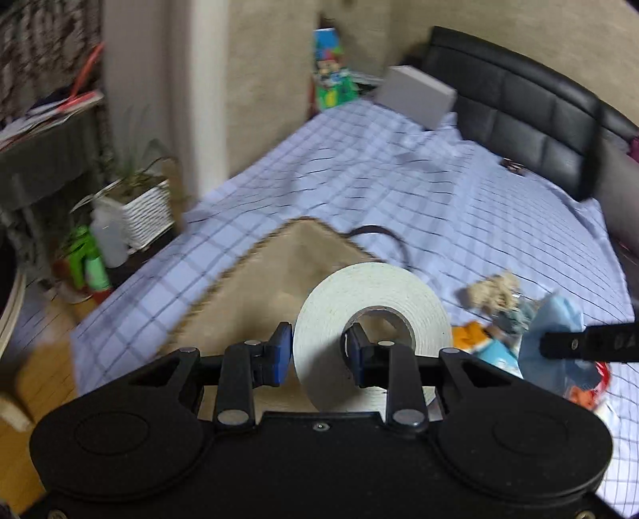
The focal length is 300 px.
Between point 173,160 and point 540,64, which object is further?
point 540,64

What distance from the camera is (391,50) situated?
104.8 centimetres

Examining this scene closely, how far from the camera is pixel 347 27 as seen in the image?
98.1 cm

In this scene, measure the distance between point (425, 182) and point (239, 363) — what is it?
54.0cm

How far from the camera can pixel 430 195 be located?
19.71 inches

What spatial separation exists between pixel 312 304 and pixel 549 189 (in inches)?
44.63

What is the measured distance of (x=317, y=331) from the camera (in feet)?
0.462

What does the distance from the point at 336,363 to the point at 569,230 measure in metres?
0.808

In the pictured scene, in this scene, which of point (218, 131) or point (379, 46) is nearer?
point (218, 131)

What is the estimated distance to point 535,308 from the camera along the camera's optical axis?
1.141 feet

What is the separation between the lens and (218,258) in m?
0.327

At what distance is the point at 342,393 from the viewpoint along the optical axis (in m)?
0.133

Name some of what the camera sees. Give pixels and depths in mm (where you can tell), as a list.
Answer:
- colourful box [330, 72]: 763 mm
- blue checked sheet [399, 180]: 548 mm
- white tape roll [372, 315]
- grey box [415, 96]: 684 mm
- beige woven bag [276, 288]: 315 mm
- black headboard [519, 104]: 913 mm

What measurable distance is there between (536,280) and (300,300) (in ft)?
1.367

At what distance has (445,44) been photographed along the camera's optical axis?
0.959 m

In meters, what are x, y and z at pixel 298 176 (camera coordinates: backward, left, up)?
(-0.498, 0.041, 0.143)

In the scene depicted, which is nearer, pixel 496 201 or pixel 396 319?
pixel 396 319

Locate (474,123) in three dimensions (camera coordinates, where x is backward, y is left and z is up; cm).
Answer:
(-102.2, -62.3, 56.0)
